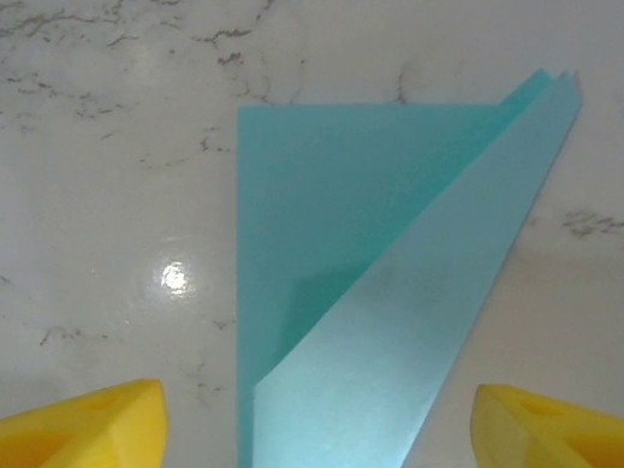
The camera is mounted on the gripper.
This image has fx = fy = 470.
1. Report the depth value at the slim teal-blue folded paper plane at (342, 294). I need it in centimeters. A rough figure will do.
13 centimeters
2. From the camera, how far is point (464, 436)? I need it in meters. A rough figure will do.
0.12 meters
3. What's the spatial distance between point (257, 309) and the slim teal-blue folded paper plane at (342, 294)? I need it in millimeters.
25 millimeters
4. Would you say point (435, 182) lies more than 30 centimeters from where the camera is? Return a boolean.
false
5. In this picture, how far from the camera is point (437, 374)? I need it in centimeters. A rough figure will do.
12 centimeters
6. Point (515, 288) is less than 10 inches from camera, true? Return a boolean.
true
